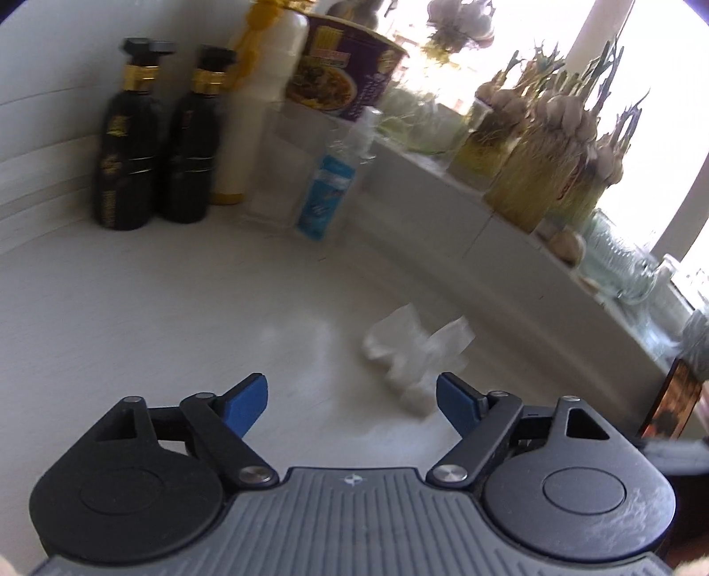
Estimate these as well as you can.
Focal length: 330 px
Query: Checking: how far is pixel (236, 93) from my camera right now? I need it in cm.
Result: 19.4
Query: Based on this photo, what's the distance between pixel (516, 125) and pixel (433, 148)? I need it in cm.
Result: 8.4
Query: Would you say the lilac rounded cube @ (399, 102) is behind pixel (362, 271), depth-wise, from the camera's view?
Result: no lilac rounded cube visible
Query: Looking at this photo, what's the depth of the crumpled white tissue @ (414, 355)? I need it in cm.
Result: 20.2
